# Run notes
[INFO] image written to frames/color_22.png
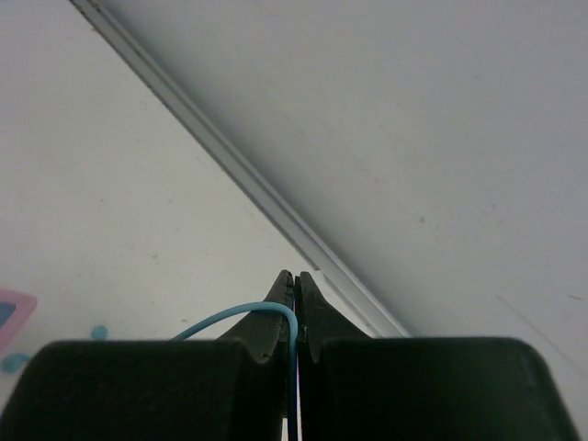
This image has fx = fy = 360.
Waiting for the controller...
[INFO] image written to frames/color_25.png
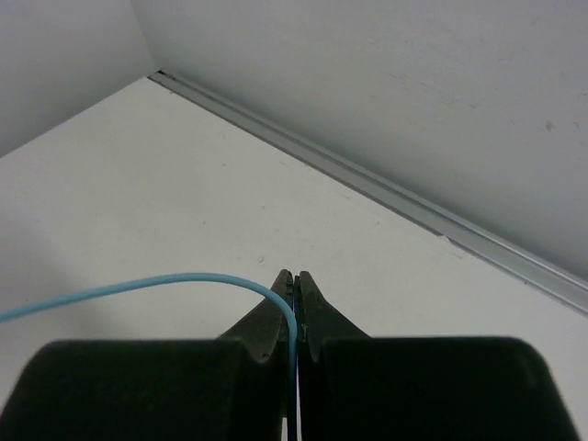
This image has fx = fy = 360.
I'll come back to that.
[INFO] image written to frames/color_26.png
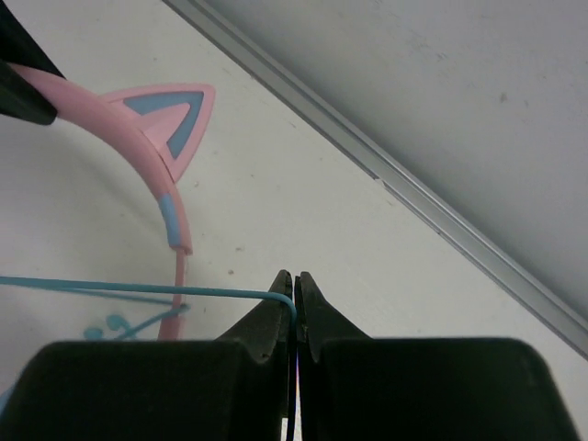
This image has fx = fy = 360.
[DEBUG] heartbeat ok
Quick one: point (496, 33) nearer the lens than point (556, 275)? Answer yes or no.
Yes
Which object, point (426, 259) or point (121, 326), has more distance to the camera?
Point (426, 259)
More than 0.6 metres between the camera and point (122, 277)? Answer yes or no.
No
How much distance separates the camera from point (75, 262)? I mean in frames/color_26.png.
0.353 metres
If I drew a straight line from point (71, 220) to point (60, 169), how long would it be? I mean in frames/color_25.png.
0.117 metres
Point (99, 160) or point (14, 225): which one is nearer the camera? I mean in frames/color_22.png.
Point (14, 225)
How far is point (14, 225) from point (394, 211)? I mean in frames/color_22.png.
0.451 metres
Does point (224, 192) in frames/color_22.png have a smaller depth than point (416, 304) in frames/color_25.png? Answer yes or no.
No
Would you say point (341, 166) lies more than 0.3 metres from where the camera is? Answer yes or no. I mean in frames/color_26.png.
Yes
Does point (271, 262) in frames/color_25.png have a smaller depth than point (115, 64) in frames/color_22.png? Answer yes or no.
Yes
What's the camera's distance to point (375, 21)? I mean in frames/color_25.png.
0.405 metres
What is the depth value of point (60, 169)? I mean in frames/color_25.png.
0.554 metres
